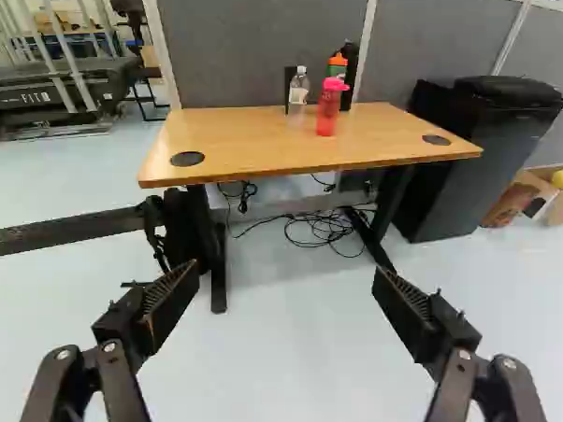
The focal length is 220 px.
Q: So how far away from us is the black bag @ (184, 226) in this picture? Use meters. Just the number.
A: 1.012
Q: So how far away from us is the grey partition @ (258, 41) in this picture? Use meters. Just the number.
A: 0.934
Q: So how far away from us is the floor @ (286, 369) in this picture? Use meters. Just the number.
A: 0.800
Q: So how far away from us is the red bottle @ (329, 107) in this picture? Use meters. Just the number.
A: 0.743
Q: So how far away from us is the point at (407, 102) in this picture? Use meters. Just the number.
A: 1.242
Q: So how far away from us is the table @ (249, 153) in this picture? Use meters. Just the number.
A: 0.703
